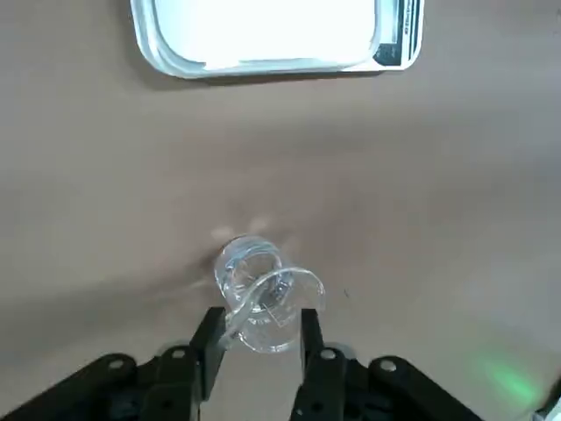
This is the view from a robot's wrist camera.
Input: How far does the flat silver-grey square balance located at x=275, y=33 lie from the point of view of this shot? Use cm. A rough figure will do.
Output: 20 centimeters
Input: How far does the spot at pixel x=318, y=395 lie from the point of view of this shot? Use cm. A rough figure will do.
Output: 8 centimeters
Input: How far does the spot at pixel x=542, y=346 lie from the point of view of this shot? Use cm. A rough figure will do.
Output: 51 centimeters
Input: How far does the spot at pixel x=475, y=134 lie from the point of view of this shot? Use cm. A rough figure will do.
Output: 34 centimeters
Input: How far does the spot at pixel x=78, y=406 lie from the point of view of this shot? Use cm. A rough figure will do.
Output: 9 centimeters
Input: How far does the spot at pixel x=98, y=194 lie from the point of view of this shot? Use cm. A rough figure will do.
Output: 21 centimeters
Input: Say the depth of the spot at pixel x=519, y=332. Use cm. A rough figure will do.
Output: 47 centimeters
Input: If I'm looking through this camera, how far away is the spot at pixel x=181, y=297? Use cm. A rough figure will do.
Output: 25 centimeters
